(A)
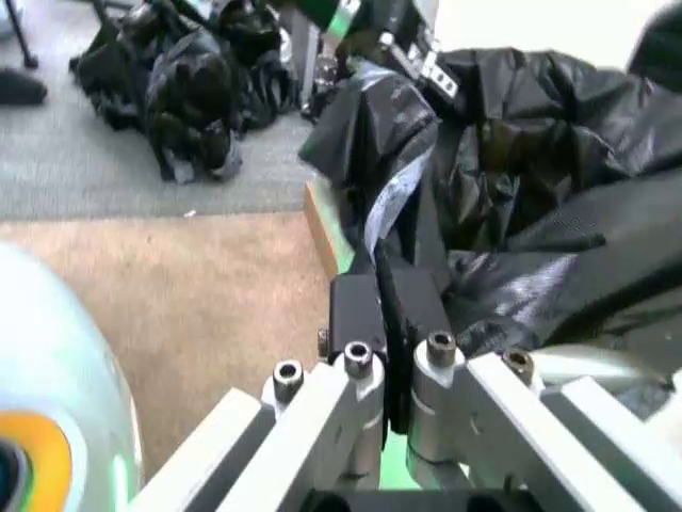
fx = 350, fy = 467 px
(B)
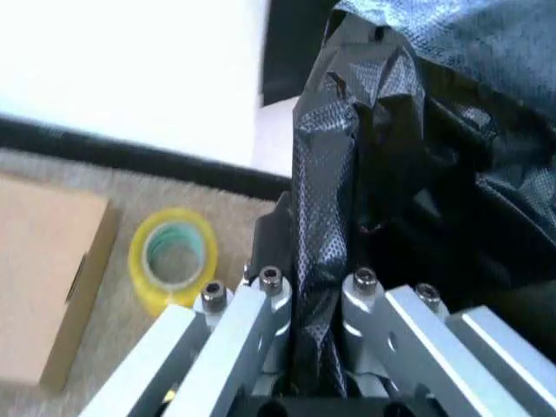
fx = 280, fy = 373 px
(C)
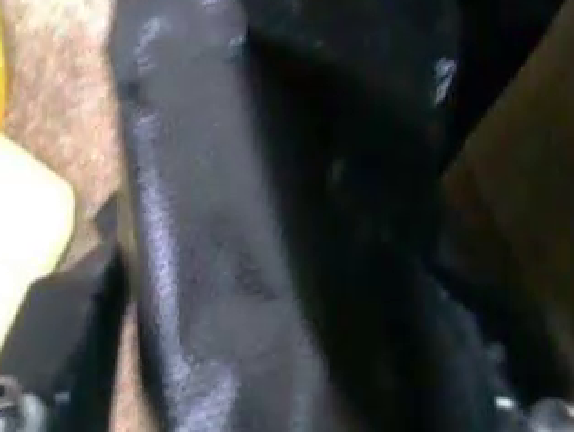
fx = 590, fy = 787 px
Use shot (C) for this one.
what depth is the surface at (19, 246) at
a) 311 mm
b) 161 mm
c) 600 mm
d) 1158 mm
a) 311 mm
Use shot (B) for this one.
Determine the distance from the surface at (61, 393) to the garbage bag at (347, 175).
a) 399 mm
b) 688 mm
a) 399 mm
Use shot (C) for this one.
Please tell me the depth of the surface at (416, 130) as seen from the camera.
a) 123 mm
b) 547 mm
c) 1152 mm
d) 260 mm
a) 123 mm
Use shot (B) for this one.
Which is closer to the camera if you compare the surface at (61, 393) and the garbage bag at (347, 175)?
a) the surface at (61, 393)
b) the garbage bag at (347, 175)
b) the garbage bag at (347, 175)
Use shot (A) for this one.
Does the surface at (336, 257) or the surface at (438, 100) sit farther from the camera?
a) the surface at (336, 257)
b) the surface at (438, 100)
a) the surface at (336, 257)
